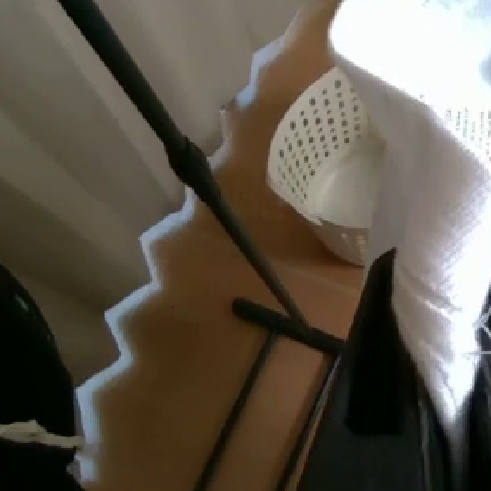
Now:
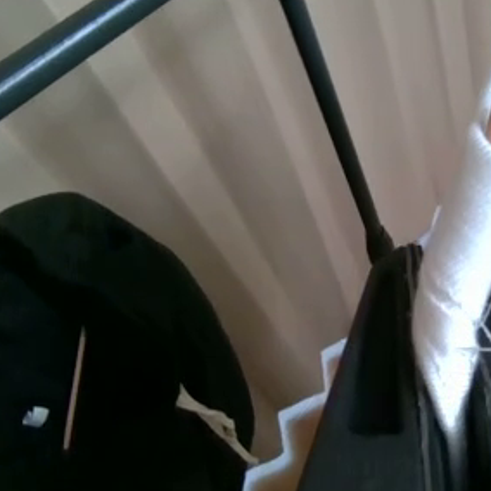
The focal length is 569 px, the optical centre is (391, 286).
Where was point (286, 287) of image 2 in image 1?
[78, 181]
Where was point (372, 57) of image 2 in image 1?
out of view
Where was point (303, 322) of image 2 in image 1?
[111, 215]
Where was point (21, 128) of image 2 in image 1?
out of view
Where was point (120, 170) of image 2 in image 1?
out of view
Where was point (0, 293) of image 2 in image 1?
out of view
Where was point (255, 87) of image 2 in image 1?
out of view
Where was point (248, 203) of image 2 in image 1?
out of view
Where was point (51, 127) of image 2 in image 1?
out of view
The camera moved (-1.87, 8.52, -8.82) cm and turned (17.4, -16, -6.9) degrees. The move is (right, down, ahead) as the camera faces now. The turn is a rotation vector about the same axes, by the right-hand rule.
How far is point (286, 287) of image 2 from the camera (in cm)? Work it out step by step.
Match in image 1: (78, 181)
Lens distortion: small
Without the rotation = (78, 181) rotated by (-17.4, 16, 6.9) degrees = (268, 334)
Disparity in y = 334 - 287 = 47 px
Pixels from centre = 334 - 286 = 48 px
Depth = (focal length * move down - pixels from centre * move ahead) / disparity = (569 * 8.52 - 48 * (-8.82)) / 47 = (4847.88 - (-423.36)) / 47 = 5271.24 / 47 = 112.2 cm
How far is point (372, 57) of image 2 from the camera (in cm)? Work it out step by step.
Match in image 1: out of view, so can't triangulate
Estimated depth ~ 101.7 cm
